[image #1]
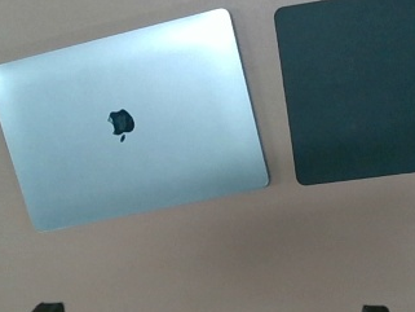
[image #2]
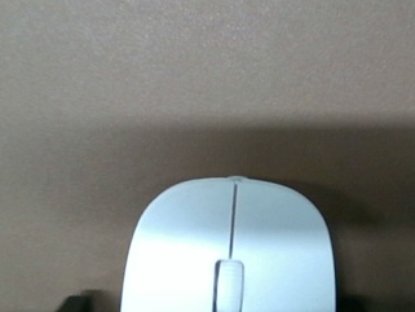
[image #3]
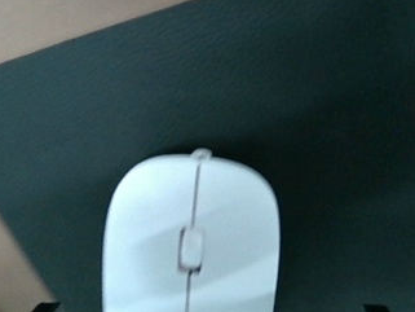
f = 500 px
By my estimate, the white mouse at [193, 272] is 172 mm from the camera.
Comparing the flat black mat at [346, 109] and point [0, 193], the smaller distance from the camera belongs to the flat black mat at [346, 109].
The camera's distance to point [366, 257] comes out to 182 mm.
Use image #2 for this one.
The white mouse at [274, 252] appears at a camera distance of 132 mm.
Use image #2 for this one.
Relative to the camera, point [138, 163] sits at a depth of 147 mm.
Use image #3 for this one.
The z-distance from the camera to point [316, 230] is 178 mm.
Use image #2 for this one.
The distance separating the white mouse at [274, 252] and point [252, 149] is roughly 30 mm.
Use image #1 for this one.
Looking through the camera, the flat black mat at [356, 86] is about 549 mm away.
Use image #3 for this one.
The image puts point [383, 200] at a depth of 169 mm.
